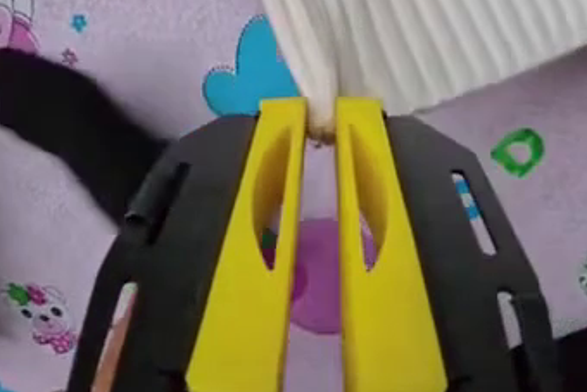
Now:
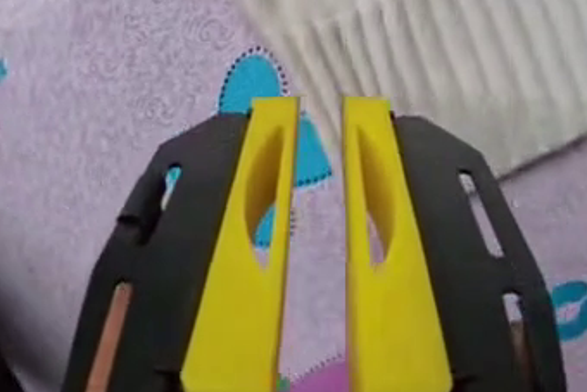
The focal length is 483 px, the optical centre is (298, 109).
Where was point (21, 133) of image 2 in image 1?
[100, 66]
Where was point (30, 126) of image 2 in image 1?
[106, 61]
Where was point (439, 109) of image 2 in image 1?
[379, 57]
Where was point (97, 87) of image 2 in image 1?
[155, 34]
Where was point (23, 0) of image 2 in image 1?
out of view
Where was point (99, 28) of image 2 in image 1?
out of view
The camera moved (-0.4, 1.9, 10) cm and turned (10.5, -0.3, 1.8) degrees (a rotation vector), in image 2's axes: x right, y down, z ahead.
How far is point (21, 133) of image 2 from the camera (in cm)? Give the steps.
Same point in image 1: (100, 66)
Lens distortion: too large to triangulate
Depth ≈ 19.8 cm
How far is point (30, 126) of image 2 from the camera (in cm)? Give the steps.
Same point in image 1: (106, 61)
Lens distortion: too large to triangulate
Depth ≈ 19.6 cm
